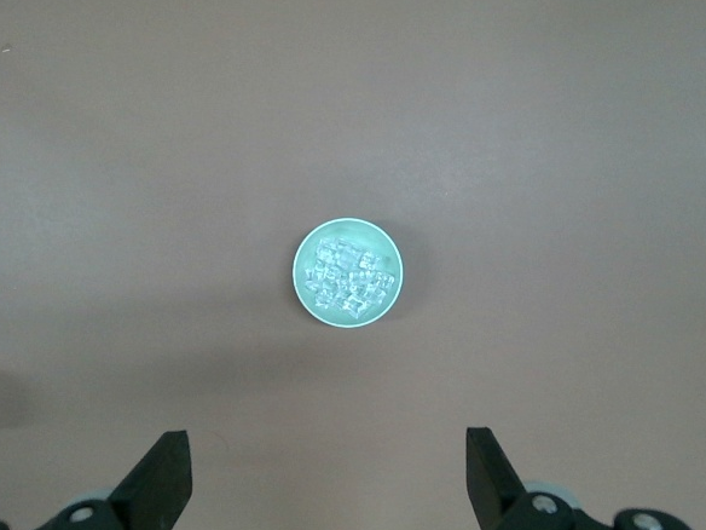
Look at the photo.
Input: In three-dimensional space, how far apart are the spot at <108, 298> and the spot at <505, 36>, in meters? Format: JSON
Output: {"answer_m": 0.622}
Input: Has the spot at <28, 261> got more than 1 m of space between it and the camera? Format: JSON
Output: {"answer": false}
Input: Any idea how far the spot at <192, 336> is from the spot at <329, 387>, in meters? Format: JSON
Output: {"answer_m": 0.196}
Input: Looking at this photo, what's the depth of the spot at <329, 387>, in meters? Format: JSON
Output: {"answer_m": 0.632}
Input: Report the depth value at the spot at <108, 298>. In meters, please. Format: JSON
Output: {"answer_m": 0.626}
